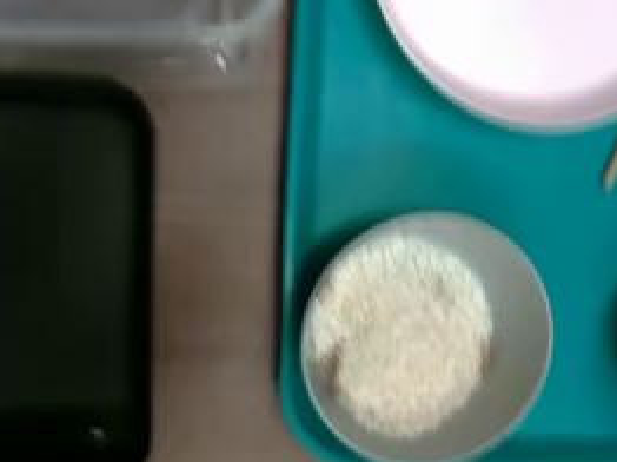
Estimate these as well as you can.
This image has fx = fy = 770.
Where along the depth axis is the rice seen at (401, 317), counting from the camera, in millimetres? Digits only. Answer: 388
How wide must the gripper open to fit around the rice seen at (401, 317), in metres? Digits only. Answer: 0.097
